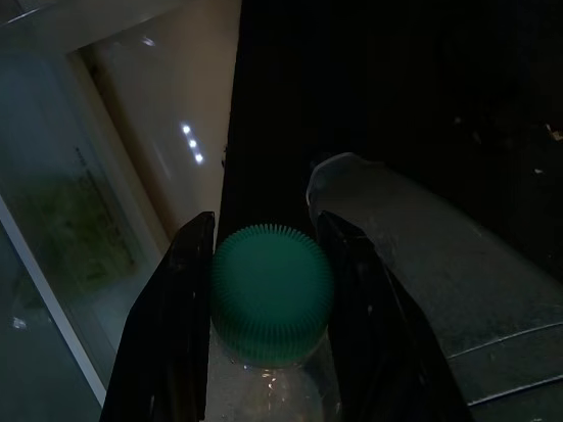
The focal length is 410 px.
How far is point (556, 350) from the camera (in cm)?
10.2
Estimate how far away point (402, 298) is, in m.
0.076
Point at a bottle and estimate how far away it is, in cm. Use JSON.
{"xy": [271, 363], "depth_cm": 8.6}
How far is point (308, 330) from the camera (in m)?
0.085
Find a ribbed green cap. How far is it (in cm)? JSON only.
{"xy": [271, 273], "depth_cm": 9.1}
